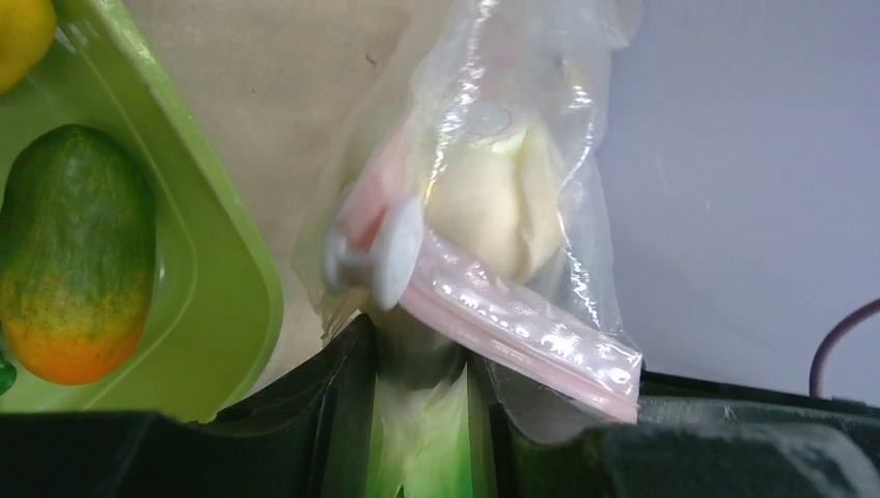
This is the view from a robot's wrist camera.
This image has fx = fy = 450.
Q1. I need to know whether the white slider at (392, 251) is less than 7.4 cm from the hand's fingertips.
A1. yep

